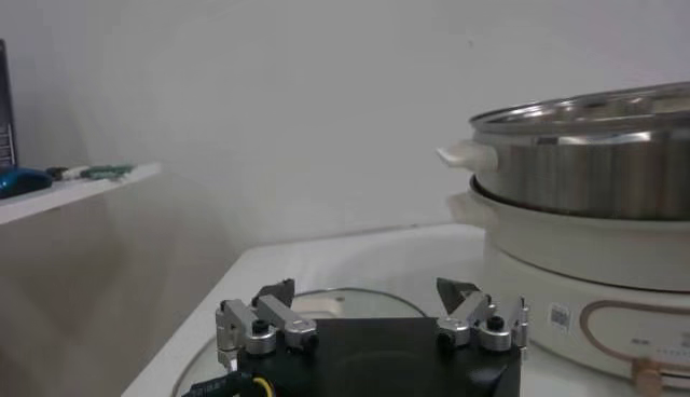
<question>For this image, determine the depth of the steamer seen at (x=604, y=163). Roughly is fine.</question>
<answer>24 cm.</answer>
<question>What's the straight distance from the steamer seen at (x=604, y=163) over to pixel (x=266, y=201)? Roughly is fine.</question>
<answer>60 cm.</answer>
<question>How far does the camera sit from pixel (x=266, y=201)? Roughly is fine.</question>
<answer>73 cm.</answer>
<question>Which object, pixel (x=598, y=245) or pixel (x=416, y=136), has more distance to the camera?</question>
<answer>Pixel (x=416, y=136).</answer>
<question>Distance between pixel (x=651, y=22) and pixel (x=35, y=72) please
Roughly is fine.</question>
<answer>112 cm.</answer>
<question>What's the difference between how far pixel (x=110, y=365) is and how far pixel (x=285, y=126) is from the camera? Roughly is fine.</question>
<answer>20 cm.</answer>
<question>How far back from the lens is pixel (x=35, y=72)? Roughly is fine.</question>
<answer>69 cm.</answer>
<question>Checking: how far is pixel (x=651, y=22) from my camera right now? Roughly is fine.</question>
<answer>58 cm.</answer>
